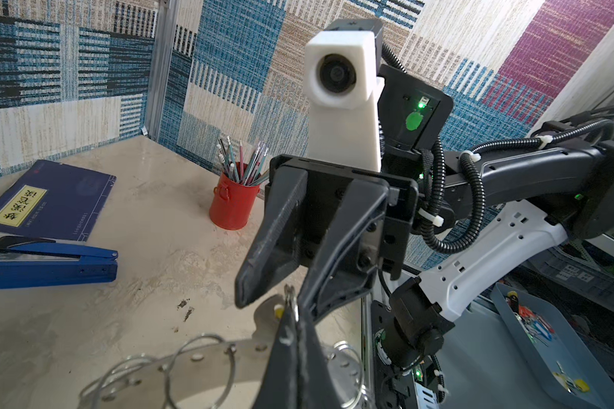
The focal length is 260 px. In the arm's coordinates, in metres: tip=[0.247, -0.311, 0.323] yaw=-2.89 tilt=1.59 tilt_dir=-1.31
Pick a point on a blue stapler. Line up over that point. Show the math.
Blue stapler: at (26, 262)
Spot straight below the gripper: (292, 320)
Offset right in the picture ≈ -0.271 m
Offset up in the picture ≈ 0.194 m
Picture right, in the arm's axes = (cos(yaw), sin(yaw)) = (cos(-2.89), sin(-2.89)) = (-0.969, -0.249)
Picture up, in the arm's axes = (-sin(yaw), cos(yaw)) = (0.249, -0.969)
Move = offset right × picture right + offset up × picture up = -0.271 × (-0.969, -0.249) + 0.194 × (0.249, -0.969) = (0.311, -0.121) m
New position = tip + move = (0.247, -0.311) + (0.311, -0.121) = (0.558, -0.432) m
Distance to move = √(0.311² + (-0.121)²) = 0.334 m
Lined up before the move (within 0.02 m)? 0.334 ≥ 0.02, so no
